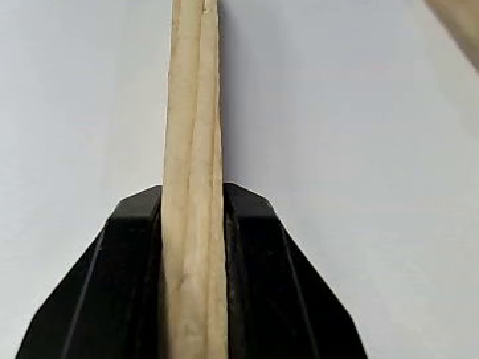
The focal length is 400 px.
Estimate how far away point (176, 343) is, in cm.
6.7
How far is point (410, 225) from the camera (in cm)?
10.4
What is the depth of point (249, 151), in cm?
11.2
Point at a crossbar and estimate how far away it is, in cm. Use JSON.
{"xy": [193, 80], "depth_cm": 9.5}
